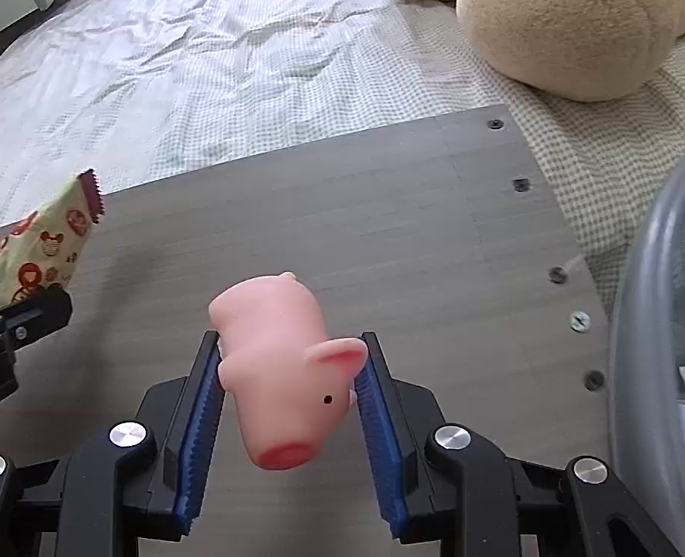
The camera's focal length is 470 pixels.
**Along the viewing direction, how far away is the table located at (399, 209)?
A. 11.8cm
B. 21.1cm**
B. 21.1cm

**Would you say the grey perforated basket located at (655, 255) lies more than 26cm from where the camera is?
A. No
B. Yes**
A. No

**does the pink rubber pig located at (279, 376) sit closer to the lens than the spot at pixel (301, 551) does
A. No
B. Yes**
B. Yes

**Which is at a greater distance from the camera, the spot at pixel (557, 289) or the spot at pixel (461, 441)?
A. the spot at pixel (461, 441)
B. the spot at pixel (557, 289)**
B. the spot at pixel (557, 289)

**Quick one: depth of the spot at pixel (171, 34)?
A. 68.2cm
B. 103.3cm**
A. 68.2cm

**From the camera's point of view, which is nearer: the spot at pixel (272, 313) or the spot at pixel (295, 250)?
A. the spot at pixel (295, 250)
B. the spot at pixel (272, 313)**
B. the spot at pixel (272, 313)

